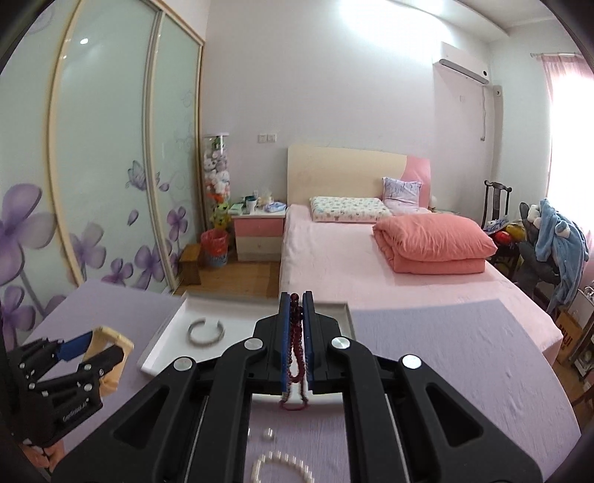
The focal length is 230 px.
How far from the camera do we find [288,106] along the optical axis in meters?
1.874

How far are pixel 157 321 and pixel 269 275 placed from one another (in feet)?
4.958

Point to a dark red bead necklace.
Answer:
[295, 347]

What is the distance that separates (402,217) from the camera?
130.4 centimetres

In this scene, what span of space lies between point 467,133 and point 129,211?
3.267 meters

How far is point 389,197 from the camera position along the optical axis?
201.5cm

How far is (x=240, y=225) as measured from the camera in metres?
1.955

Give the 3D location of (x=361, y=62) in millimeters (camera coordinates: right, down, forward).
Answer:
(630, -1745, 1673)

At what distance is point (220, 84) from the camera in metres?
1.759

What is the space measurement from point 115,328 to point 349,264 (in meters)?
1.100

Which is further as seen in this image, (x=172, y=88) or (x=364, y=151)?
(x=364, y=151)

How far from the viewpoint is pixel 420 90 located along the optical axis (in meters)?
1.742

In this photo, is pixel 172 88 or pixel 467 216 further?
pixel 467 216

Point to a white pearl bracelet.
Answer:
(282, 460)

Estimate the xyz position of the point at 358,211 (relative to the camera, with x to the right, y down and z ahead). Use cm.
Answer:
(48.3, -23.1, 175.0)

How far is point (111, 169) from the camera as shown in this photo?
2.946ft

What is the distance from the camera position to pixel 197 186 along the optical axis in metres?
2.059

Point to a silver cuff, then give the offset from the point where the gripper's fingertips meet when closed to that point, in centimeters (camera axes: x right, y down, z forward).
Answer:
[206,331], offset (-16.3, 12.5, 23.7)

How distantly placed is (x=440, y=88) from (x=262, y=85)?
6.222 feet

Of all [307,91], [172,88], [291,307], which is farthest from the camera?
[307,91]

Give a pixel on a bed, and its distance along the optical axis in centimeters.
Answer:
(371, 260), 125.3 centimeters
